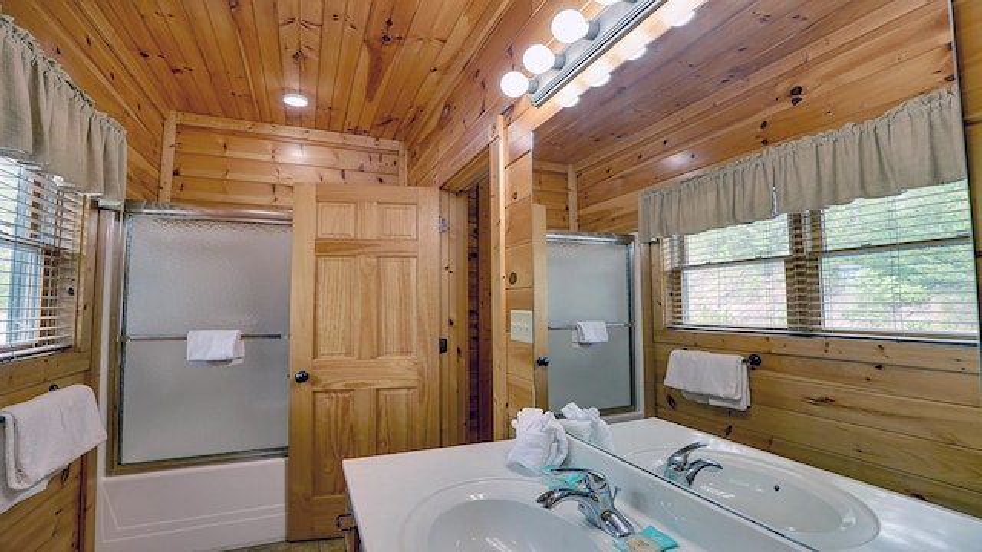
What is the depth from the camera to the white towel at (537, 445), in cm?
123.4
